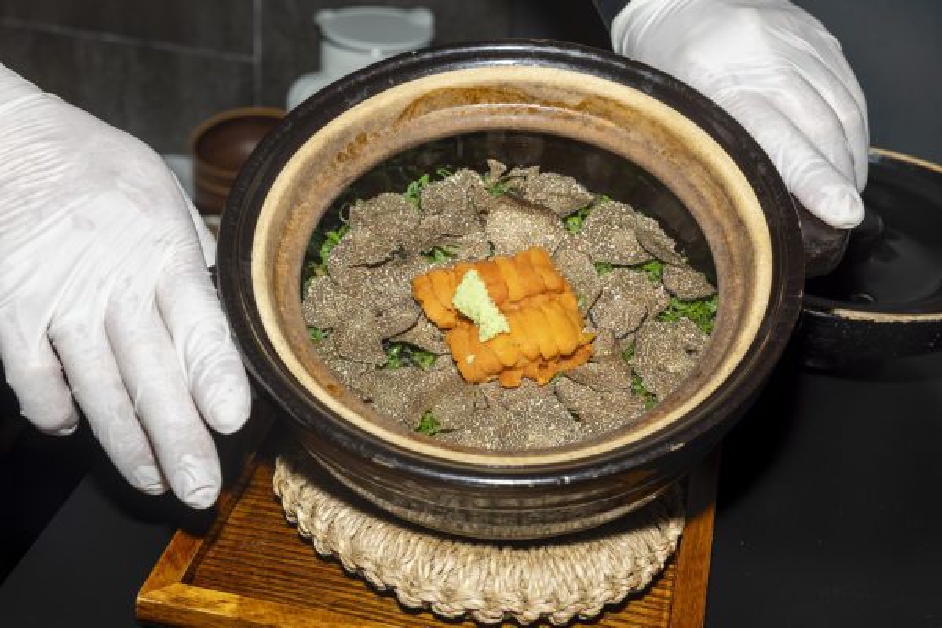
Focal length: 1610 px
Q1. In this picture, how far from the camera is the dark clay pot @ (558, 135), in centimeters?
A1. I'd say 75.0 centimeters.

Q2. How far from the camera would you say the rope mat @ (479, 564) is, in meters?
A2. About 0.714 meters.

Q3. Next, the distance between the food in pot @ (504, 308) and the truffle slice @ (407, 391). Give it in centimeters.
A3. Around 5.7 centimeters, point to point.

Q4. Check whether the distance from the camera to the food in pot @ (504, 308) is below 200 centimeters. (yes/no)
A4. Yes.

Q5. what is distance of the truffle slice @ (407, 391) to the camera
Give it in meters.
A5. Maybe 0.718 meters.

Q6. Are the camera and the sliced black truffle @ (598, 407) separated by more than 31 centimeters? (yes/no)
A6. Yes.

